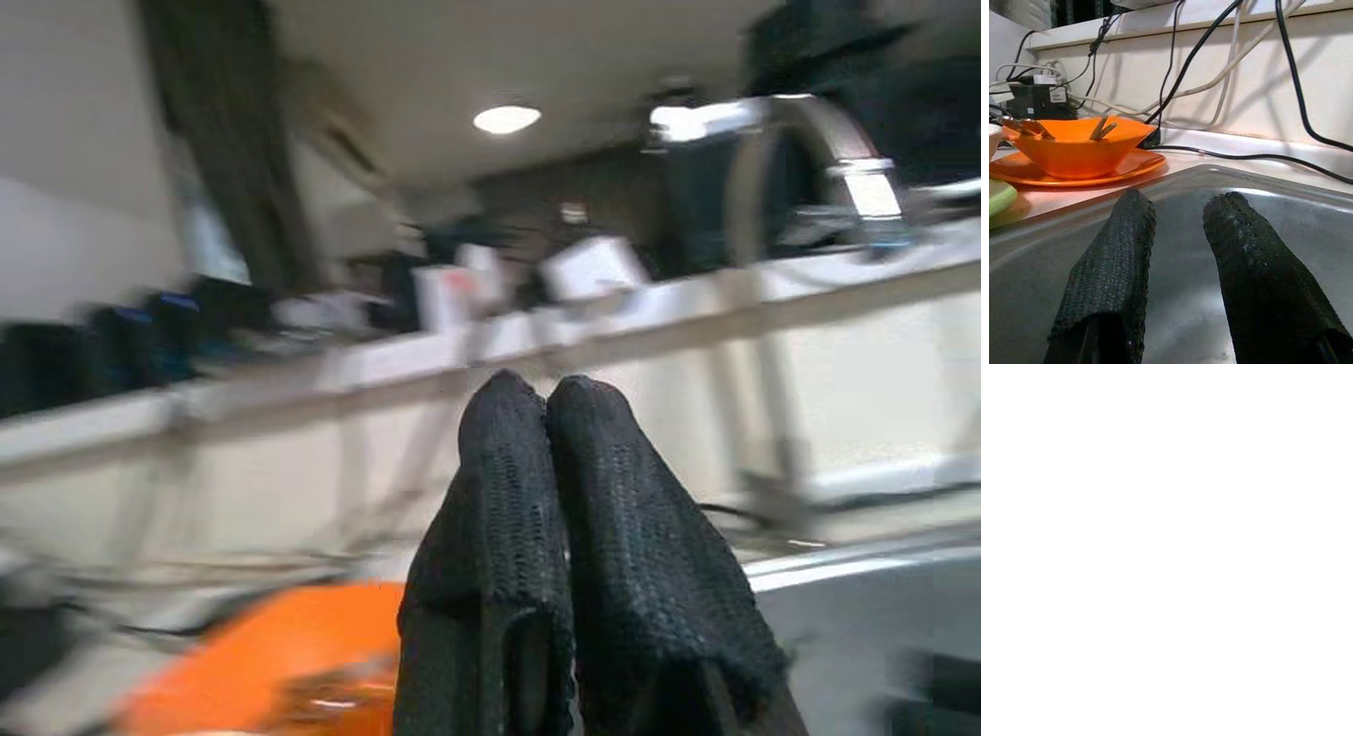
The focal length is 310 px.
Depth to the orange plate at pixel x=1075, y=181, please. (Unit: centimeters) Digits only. 32.9
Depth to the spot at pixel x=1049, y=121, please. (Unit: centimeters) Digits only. 43.7
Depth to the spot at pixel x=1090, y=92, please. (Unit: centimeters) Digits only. 71.3
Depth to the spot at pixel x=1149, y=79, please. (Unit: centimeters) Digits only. 58.4
